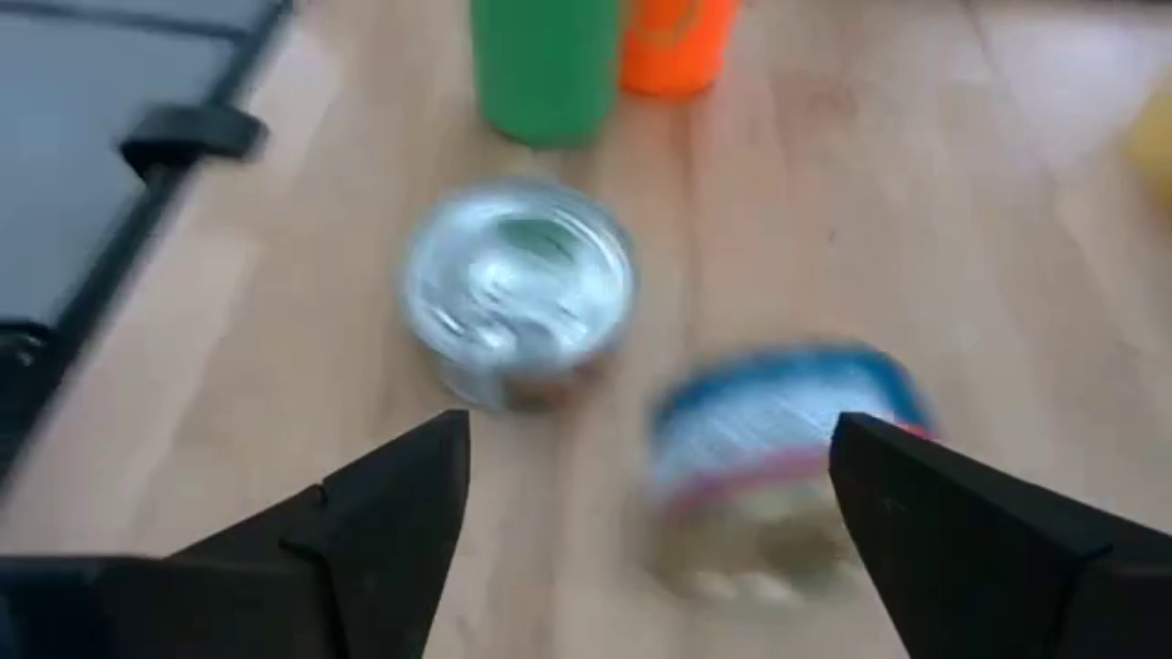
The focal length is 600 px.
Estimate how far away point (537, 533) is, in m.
0.194
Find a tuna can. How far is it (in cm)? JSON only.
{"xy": [519, 273], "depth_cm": 20.5}
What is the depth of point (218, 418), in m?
0.206
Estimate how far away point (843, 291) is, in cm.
25.6
